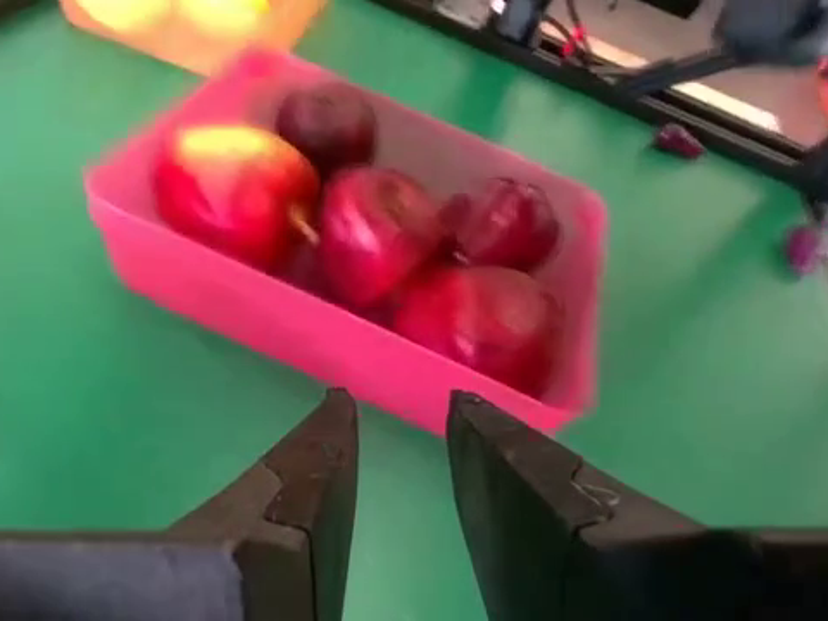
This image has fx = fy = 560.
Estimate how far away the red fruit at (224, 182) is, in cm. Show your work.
True size ≈ 8.0 cm
Edges: (164, 155), (304, 219)
Size in pixels = √((304 - 164)² + (219 - 155)²) = 154 px
Distance from the camera = focal length · true size / size in pixels = 560 · 8.0 / 154 = 29.1 cm
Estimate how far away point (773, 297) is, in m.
0.464
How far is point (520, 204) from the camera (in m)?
0.338
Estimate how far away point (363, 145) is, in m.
0.339
